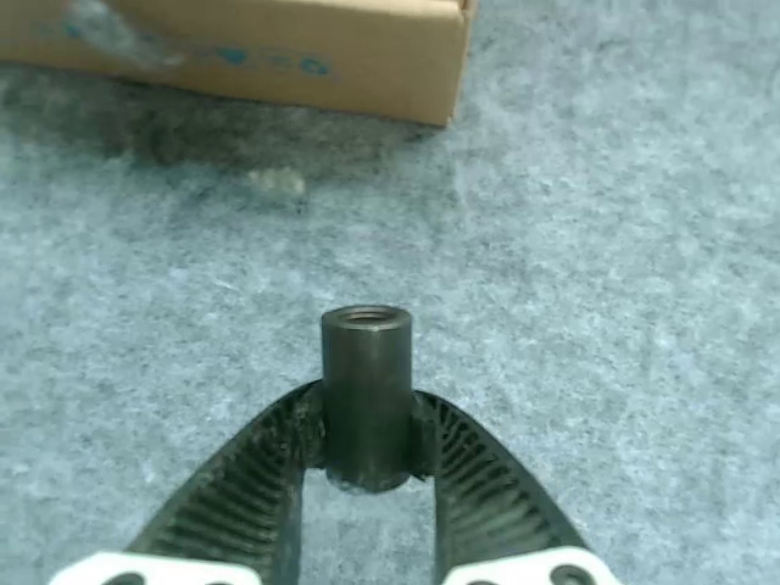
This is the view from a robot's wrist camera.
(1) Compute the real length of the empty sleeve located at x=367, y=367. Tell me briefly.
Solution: That's around 3.7 centimetres.
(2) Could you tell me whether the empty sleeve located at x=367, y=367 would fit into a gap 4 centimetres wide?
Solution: Yes
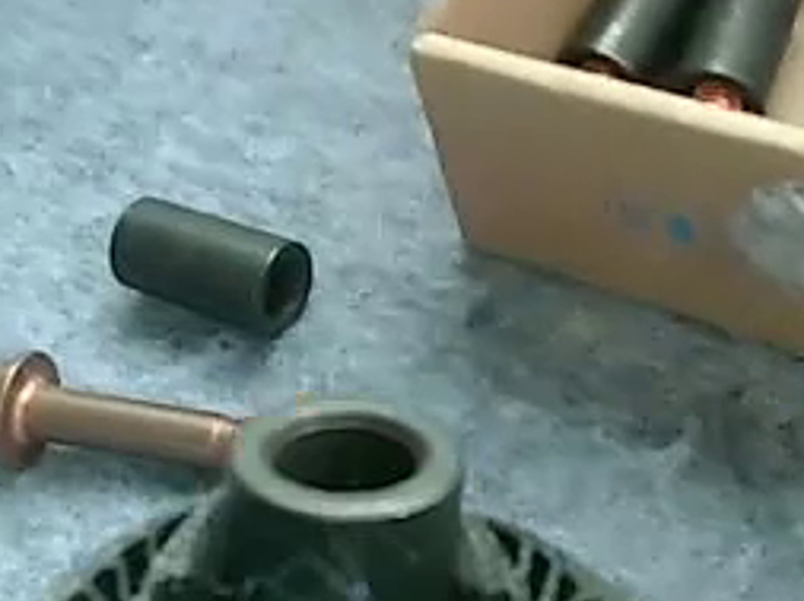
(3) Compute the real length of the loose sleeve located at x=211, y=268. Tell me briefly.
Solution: That's around 3.8 centimetres.
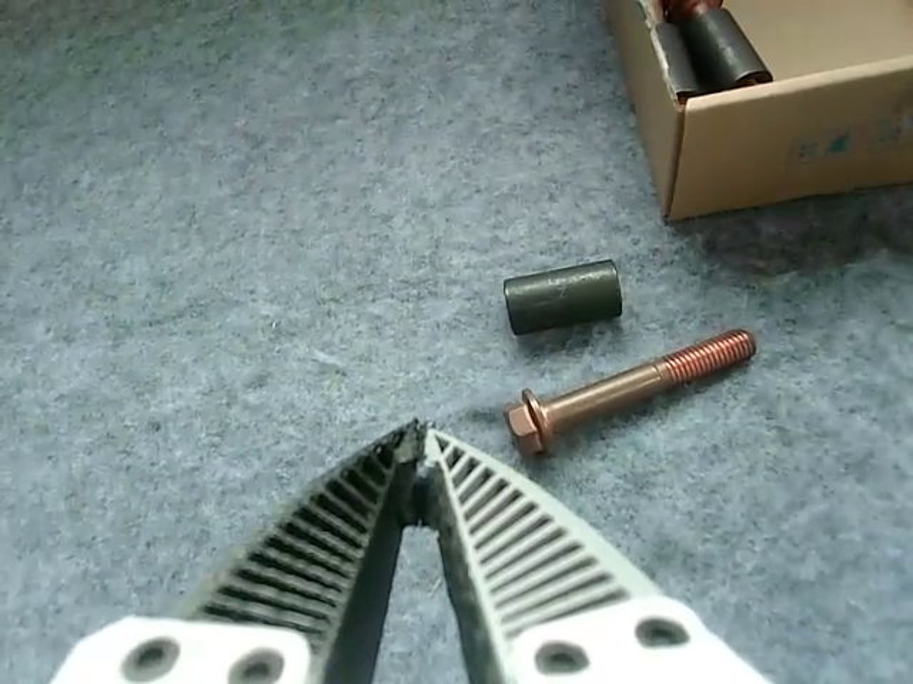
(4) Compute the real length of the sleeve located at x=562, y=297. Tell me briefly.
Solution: That's around 3.4 centimetres.
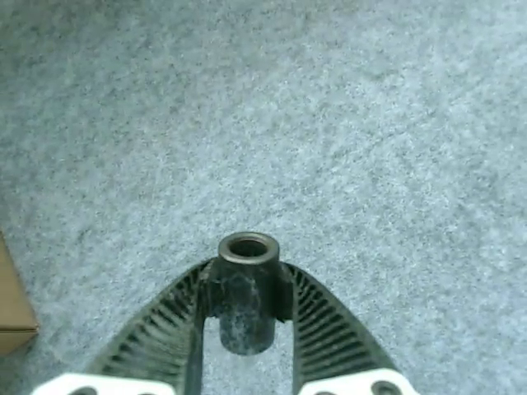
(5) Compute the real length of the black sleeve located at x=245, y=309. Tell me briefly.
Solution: That's around 4.0 centimetres.
